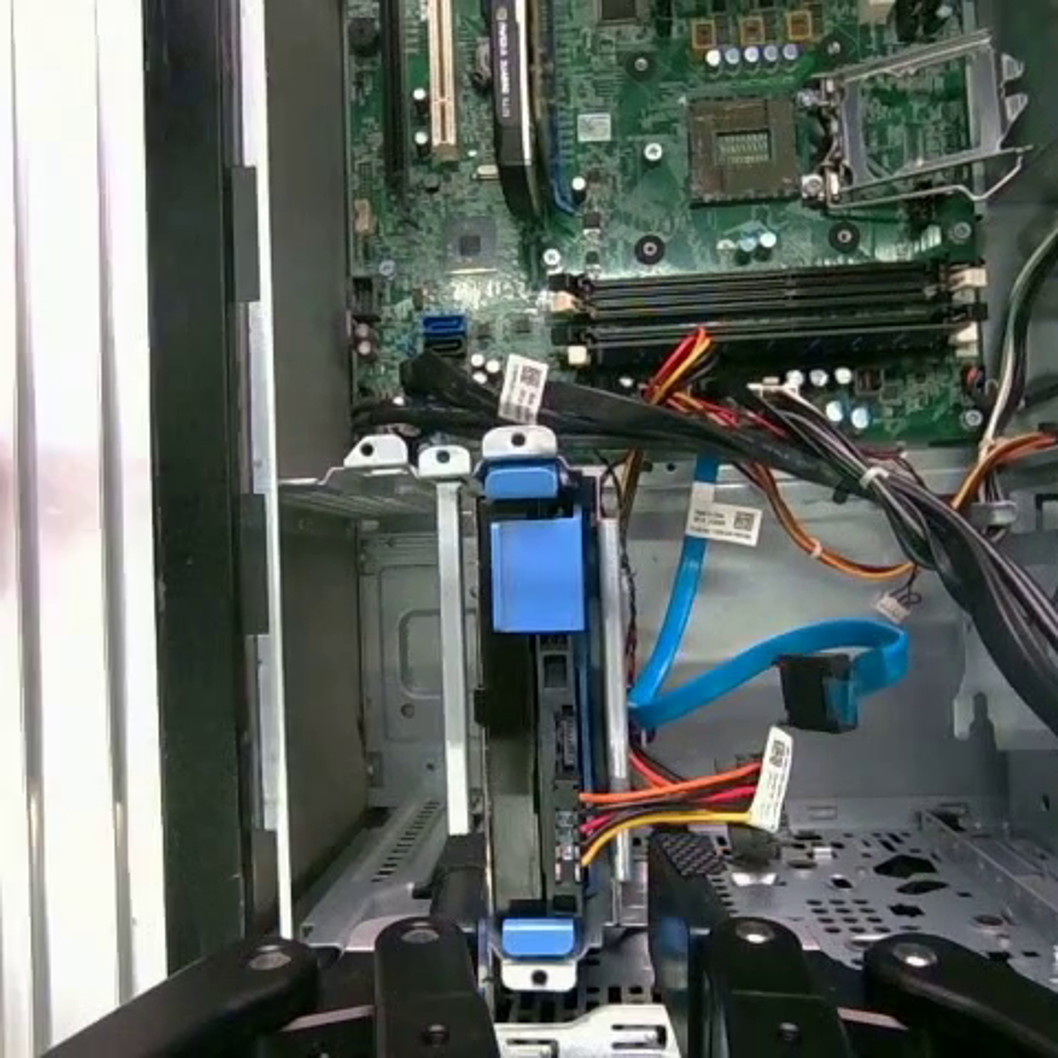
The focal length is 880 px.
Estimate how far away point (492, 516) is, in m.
0.205
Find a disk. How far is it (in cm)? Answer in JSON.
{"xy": [554, 710], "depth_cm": 20.6}
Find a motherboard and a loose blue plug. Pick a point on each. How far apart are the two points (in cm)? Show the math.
Motherboard: pixel (741, 199), depth ≈ 33.8 cm
Loose blue plug: pixel (816, 695), depth ≈ 16.0 cm
Offset across the image ≈ 16.4 cm
Depth offset = 33.8 - 16.0 = 17.8 cm
Distance = sqrt(offset across the image^2 + depth offset^2) = sqrt(16.4^2 + 17.8^2) = 24.2 cm
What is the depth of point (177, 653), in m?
0.193
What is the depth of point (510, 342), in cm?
34.6
